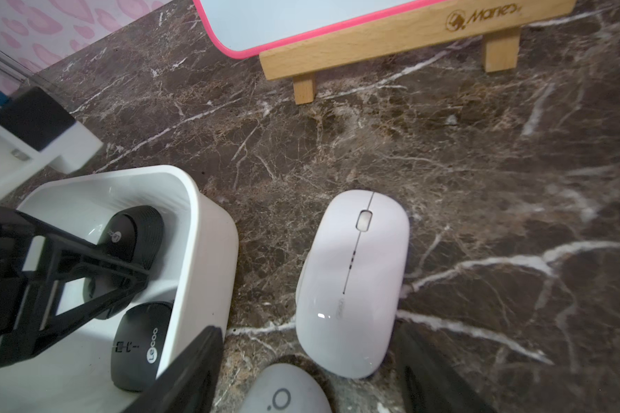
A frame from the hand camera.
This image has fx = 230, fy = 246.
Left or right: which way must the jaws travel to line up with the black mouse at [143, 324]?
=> Hmm, left.
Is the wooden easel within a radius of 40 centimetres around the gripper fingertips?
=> Yes.
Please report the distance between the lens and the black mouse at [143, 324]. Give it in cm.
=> The black mouse at [143, 324] sits about 18.6 centimetres away.
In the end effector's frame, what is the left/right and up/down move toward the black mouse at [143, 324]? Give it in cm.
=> To center the black mouse at [143, 324] on the tool axis, the gripper moves 12.9 centimetres left and 7.4 centimetres down.
